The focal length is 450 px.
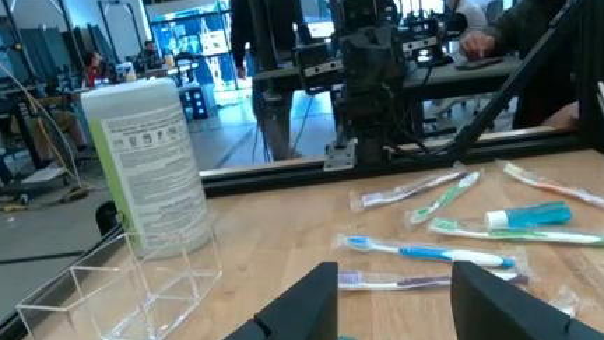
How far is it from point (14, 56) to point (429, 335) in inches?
202.54

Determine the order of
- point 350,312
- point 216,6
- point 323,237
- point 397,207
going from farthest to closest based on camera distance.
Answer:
point 216,6 → point 397,207 → point 323,237 → point 350,312

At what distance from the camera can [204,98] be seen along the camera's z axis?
5.055 m

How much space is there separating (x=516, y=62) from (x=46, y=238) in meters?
3.208

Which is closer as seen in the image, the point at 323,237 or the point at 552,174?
the point at 323,237

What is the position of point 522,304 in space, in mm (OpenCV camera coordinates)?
(39, 24, 75)

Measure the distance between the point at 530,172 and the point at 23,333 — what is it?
0.637 m

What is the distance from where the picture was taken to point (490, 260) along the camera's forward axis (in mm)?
417

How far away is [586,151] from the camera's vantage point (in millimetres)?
667

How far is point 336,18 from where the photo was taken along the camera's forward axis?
58.1 centimetres

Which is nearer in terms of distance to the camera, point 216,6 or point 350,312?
point 350,312

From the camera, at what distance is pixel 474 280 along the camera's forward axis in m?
0.088

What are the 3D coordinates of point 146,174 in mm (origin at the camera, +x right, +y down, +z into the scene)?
(-179, 6, 549)

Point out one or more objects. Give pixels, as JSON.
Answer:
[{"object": "clear plastic holder", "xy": [123, 297]}]

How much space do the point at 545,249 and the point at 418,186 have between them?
0.778 feet

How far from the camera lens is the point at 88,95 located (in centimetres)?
53.7

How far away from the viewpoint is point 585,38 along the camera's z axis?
64.1 centimetres

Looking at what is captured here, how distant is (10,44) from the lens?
4594 mm
